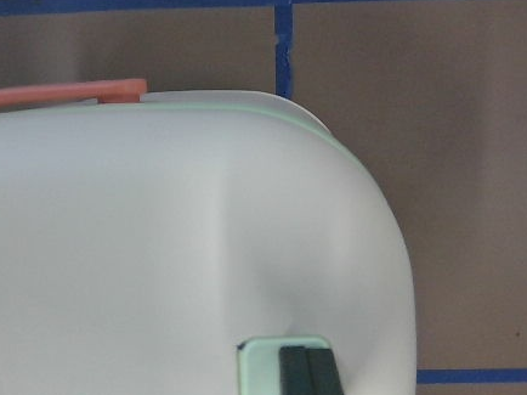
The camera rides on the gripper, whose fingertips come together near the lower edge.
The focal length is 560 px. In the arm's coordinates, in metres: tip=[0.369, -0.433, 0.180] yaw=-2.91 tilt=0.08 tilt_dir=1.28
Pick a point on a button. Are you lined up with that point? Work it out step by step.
Button: at (264, 365)
Where the gripper would land: (296, 224)
Offset right in the image ~ -0.012 m
Offset up in the image ~ 0.006 m, after correcting for the viewing angle (in raw pixels, the point is below the landing spot)
Image right, in the arm's axes = (cos(yaw), sin(yaw)) = (cos(-2.91), sin(-2.91)) = (-0.973, -0.230)
Image up, in the arm's axes = (-sin(yaw), cos(yaw)) = (0.230, -0.973)
Move = offset right * image right + offset up * image up = -0.012 * (-0.973, -0.230) + 0.006 * (0.230, -0.973) = (0.013, -0.003) m
Goal = tip + move = (0.369, -0.433) + (0.013, -0.003) = (0.382, -0.436) m
Length of the move = sqrt(0.013**2 + (-0.003)**2) = 0.013 m
Lined up (within 0.02 m)? 0.013 < 0.02, so yes
